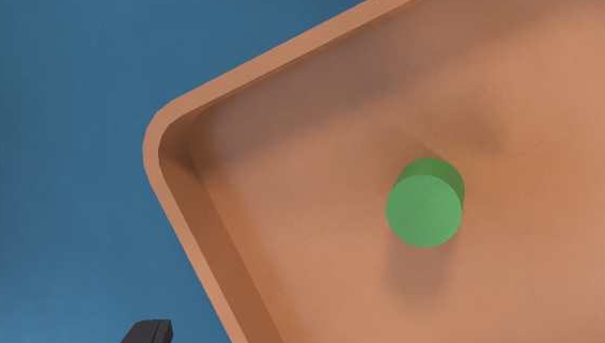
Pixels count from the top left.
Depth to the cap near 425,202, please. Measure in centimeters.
15.4
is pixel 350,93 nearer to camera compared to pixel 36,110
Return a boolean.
True
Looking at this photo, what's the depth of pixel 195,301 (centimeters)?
21.0
